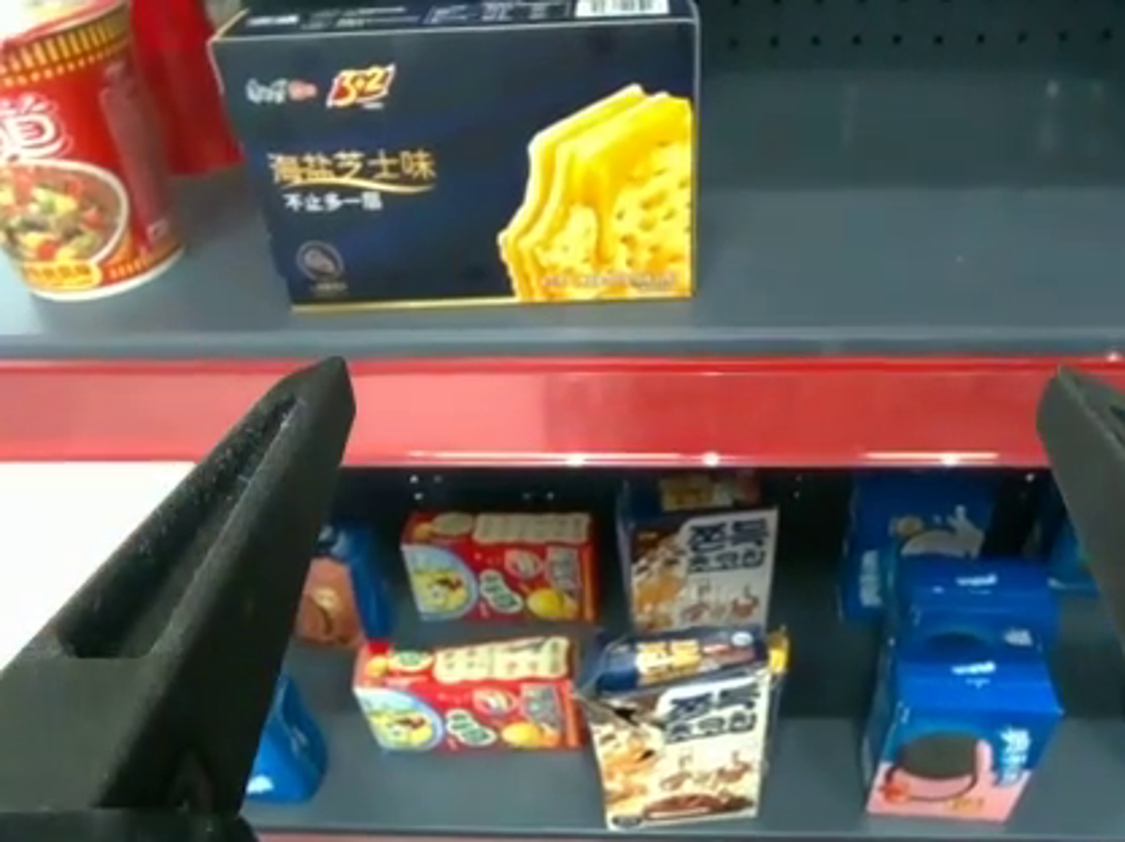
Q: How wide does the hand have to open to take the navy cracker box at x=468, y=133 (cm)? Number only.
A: 10.4
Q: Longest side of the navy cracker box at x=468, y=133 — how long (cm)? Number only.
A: 15.6
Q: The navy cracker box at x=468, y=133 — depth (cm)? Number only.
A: 30.1
